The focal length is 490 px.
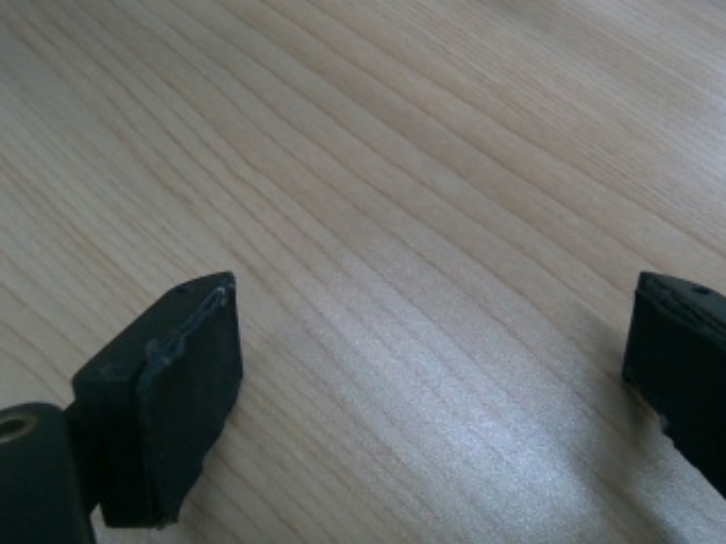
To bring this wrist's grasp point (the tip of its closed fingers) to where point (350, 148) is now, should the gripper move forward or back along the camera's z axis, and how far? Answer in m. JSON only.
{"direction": "forward", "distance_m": 0.021}

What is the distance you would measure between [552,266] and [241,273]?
7.2 cm

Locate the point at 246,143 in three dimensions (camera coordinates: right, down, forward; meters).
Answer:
(-0.031, -0.035, 0.135)

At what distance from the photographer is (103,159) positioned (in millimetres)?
135

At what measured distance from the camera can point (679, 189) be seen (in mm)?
120

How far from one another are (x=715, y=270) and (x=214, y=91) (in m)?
0.140

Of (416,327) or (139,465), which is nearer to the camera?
(139,465)

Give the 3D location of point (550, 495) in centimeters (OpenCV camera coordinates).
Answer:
(3.5, 4.2, 8.9)

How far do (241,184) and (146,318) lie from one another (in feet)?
0.201

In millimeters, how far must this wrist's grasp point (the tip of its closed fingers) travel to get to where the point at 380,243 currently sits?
19

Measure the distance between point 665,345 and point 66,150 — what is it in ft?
0.490

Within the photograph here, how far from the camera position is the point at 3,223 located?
0.415 feet

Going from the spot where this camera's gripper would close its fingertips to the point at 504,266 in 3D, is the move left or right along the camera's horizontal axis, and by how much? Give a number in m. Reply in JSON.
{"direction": "right", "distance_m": 0.018}

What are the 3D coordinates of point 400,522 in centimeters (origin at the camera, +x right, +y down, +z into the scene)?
(0.7, 4.6, 8.9)

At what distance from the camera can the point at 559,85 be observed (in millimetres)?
140

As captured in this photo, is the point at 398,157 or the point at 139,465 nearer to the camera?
the point at 139,465

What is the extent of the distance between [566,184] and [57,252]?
0.414ft

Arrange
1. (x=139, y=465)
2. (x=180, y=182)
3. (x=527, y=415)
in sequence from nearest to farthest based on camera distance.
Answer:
1. (x=139, y=465)
2. (x=527, y=415)
3. (x=180, y=182)

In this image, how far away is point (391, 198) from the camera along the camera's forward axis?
0.406 ft

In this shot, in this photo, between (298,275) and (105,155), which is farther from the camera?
(105,155)

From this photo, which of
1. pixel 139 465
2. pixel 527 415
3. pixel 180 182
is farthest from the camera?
pixel 180 182

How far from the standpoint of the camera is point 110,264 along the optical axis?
0.390 feet

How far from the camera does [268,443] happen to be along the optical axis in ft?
0.318

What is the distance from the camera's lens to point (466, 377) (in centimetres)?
10.1

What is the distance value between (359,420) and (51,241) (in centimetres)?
8.7

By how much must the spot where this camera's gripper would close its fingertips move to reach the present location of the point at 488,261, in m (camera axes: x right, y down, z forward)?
(0.015, -0.011, 0.002)

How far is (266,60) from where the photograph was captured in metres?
0.151
